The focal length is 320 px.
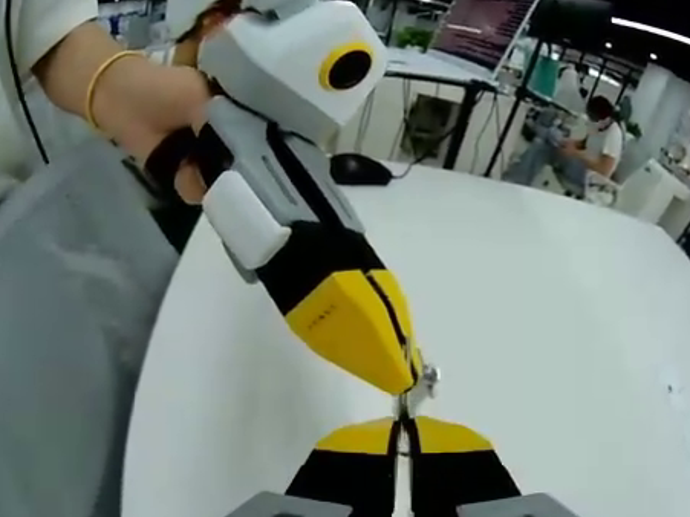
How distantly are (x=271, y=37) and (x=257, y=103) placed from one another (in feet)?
0.10

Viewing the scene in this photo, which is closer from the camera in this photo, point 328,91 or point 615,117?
point 328,91

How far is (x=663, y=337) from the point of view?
0.986 ft

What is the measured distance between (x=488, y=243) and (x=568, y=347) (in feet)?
0.58

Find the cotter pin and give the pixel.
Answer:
[421,384]

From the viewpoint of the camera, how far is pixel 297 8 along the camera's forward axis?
10.0cm

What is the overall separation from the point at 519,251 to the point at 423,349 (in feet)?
0.78

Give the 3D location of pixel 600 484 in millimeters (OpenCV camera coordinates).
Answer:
(211, 196, 161)

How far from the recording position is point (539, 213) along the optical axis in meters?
0.51

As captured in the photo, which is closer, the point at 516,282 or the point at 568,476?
the point at 568,476

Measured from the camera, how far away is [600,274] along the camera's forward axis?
39.4cm

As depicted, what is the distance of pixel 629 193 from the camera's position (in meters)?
2.25

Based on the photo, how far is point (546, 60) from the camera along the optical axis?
126.4 cm

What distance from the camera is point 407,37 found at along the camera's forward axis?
2.60 m

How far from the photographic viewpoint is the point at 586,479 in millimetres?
167

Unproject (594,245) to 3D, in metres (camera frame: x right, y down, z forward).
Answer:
(0.444, -0.030, 0.459)

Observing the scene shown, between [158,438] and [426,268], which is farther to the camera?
[426,268]

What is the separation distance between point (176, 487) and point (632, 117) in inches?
249.77
